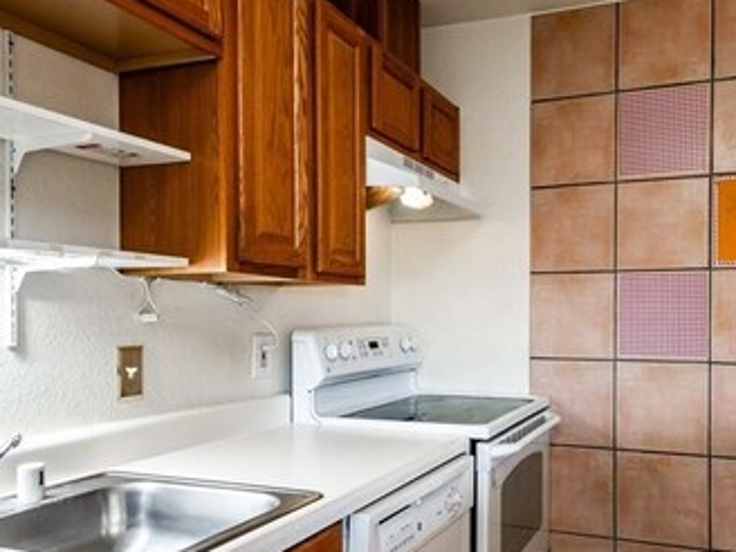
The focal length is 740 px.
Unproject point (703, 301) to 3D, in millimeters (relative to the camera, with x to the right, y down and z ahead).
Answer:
(1114, 84, 2338)

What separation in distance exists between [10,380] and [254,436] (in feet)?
2.17

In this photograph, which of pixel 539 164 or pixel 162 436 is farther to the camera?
pixel 539 164

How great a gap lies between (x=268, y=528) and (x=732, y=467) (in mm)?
1741

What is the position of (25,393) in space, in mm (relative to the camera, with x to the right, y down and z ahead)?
(-660, 237, 1532)

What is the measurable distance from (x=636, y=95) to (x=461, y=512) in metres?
1.55

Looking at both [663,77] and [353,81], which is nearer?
[353,81]

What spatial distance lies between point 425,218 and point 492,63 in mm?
612

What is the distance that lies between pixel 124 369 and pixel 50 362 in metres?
0.19

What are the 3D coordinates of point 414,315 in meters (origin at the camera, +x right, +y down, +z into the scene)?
(0.18, 0.16, 2.83)

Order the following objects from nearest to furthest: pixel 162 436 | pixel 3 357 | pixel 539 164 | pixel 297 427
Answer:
1. pixel 3 357
2. pixel 162 436
3. pixel 297 427
4. pixel 539 164

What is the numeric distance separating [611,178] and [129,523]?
6.10 ft

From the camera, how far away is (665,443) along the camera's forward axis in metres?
2.37

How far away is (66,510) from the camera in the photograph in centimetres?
142

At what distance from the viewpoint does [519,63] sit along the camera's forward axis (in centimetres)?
270

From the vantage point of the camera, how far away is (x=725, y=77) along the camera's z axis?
236 cm

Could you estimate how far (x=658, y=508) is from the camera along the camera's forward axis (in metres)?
2.36

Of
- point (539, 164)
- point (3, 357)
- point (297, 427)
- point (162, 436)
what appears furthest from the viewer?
point (539, 164)

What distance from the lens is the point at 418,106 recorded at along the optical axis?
2.44 meters

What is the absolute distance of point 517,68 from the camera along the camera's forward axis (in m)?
2.70

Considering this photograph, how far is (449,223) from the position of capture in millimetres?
2780

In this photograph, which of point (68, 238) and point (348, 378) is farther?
point (348, 378)

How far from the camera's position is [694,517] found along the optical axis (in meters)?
2.31
